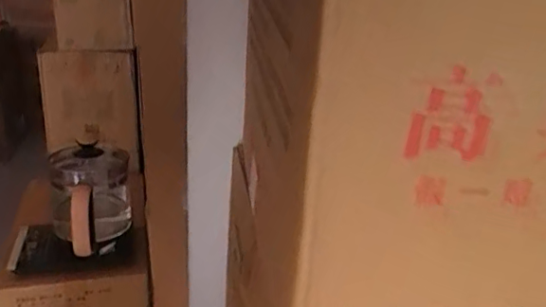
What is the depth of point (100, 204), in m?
1.013
